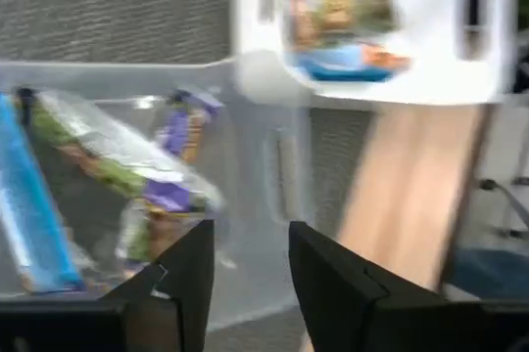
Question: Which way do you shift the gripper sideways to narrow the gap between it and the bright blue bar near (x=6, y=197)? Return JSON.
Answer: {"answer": "left"}

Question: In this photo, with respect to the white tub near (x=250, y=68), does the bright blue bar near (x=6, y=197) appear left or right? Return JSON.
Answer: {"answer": "left"}

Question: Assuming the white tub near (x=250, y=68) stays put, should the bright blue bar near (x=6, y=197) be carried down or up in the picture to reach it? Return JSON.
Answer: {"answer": "up"}

